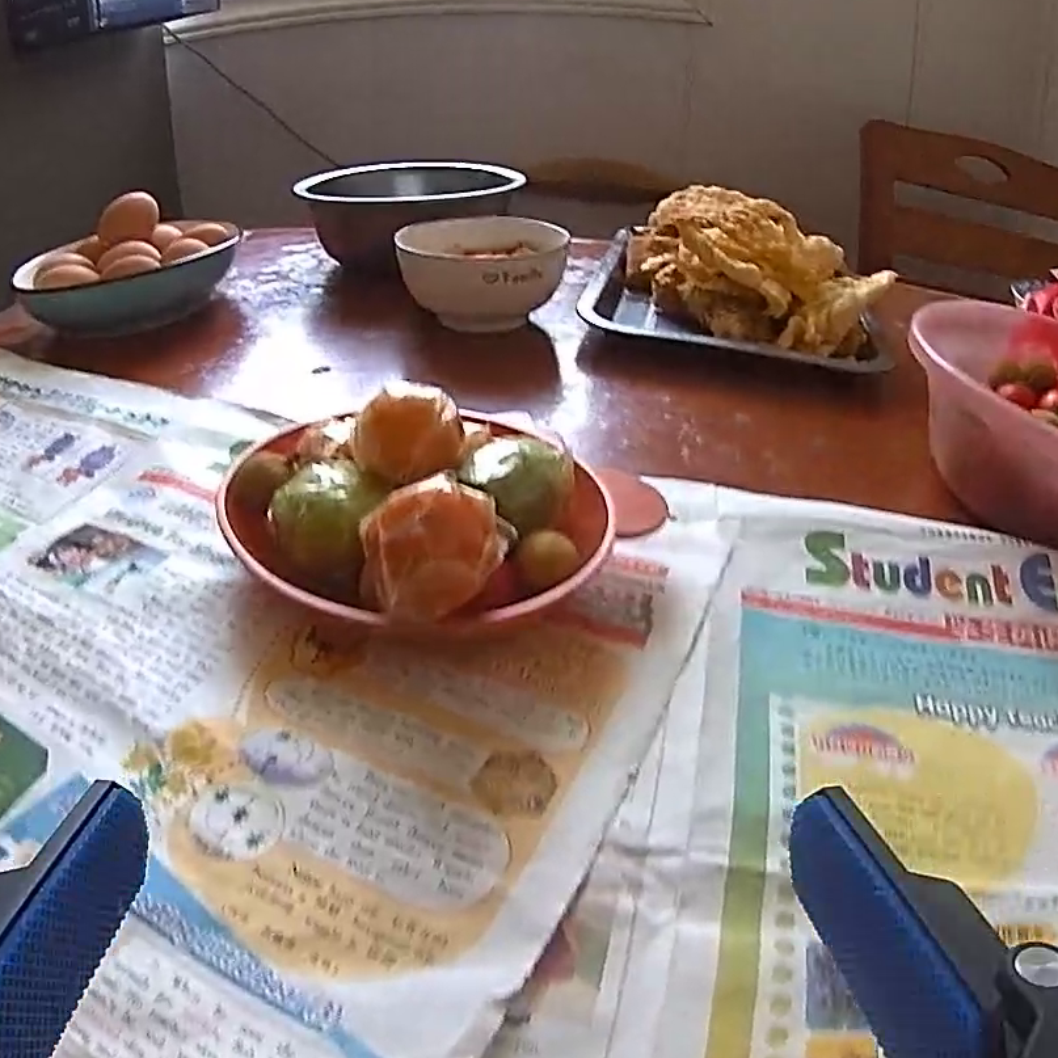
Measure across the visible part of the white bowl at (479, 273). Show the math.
Real span ~ 10.0 cm
Edge pixels: (403, 274), (563, 274)
Apparent span = 563 - 403 = 160 px
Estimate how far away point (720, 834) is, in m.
0.208
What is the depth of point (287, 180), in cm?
124.5
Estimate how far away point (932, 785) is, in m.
0.215
